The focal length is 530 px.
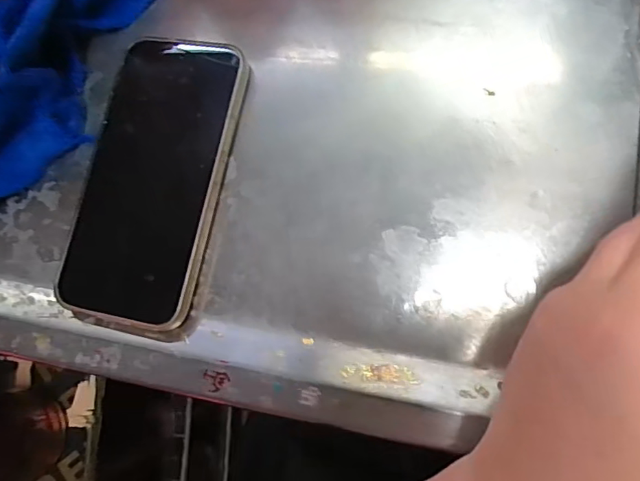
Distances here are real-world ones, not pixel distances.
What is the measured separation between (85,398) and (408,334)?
32.9cm

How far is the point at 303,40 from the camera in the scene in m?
0.300

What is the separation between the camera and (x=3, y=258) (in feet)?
1.002

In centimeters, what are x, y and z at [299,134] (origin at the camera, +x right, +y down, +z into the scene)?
(-1.1, -5.7, 28.7)

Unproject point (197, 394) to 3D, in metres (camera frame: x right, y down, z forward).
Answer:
(-0.060, 0.075, 0.260)

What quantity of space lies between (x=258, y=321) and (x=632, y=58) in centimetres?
22.5

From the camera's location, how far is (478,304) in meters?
0.243

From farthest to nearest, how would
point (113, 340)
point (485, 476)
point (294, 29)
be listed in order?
1. point (294, 29)
2. point (113, 340)
3. point (485, 476)

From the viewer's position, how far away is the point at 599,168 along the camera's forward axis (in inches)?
9.97

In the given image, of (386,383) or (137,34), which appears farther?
(137,34)

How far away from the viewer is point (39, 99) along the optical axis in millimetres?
285

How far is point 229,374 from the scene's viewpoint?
0.858ft

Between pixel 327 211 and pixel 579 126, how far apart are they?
130 millimetres

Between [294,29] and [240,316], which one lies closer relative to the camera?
[240,316]

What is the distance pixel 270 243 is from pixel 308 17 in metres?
0.134

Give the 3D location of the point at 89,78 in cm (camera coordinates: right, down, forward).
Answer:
(-13.6, -9.6, 31.5)

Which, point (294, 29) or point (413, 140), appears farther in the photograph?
point (294, 29)

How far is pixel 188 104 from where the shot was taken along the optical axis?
29.1 cm

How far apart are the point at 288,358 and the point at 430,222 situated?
0.318 ft

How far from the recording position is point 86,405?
1.490ft

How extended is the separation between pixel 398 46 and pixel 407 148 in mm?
59

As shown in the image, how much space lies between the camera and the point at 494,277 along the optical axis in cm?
24.8

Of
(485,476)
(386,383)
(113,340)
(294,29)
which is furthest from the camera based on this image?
(294,29)
